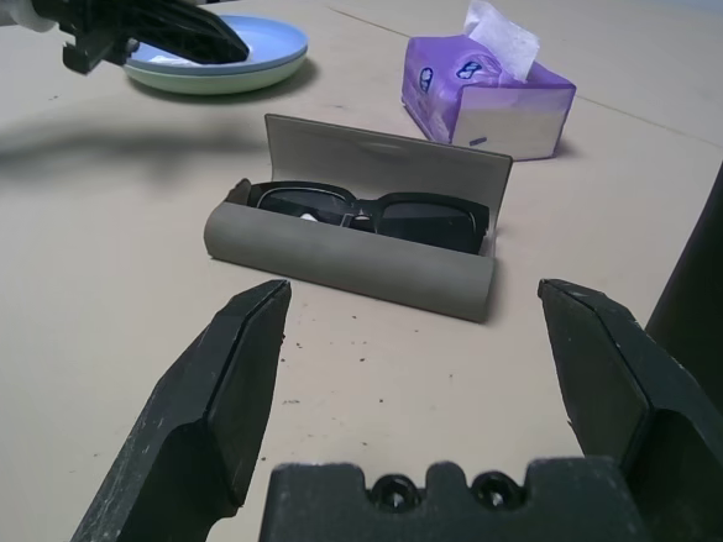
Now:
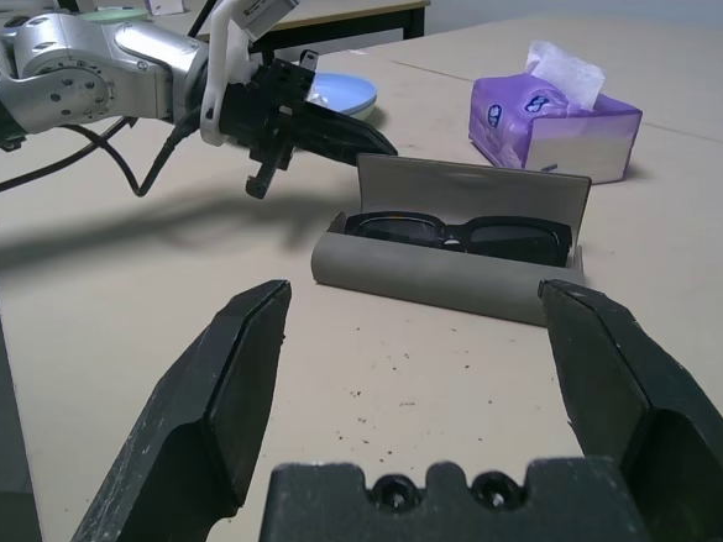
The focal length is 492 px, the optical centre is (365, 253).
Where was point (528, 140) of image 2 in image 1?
[457, 109]
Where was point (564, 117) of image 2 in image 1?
[495, 87]
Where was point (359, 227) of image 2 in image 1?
[264, 197]
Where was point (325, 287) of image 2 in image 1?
[220, 262]
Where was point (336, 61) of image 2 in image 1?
[272, 4]
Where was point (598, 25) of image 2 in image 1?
out of view
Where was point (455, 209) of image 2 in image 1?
[369, 182]
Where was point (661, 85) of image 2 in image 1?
[602, 59]
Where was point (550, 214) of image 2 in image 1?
[470, 192]
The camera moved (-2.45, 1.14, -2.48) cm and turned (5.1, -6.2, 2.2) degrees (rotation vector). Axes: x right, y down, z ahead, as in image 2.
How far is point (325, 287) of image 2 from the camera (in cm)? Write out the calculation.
Match in image 1: (220, 262)
Lens distortion: small
Without the rotation = (220, 262) rotated by (-5.1, 6.2, -2.2) degrees = (277, 310)
Parallax in x = 277 − 325 = -48 px
Pixels from centre = 277 − 365 = -88 px
Depth = (focal length × move right − pixels from centre × move ahead) / parallax = (492 × (-2.45) − (-88) × (-2.48)) / (-48) = (-1205.4 − 218.24) / (-48) = -1423.64 / (-48) = 29.7 cm
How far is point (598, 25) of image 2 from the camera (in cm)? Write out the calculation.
Match in image 1: out of view, so can't triangulate
Estimated depth ≈ 103.5 cm
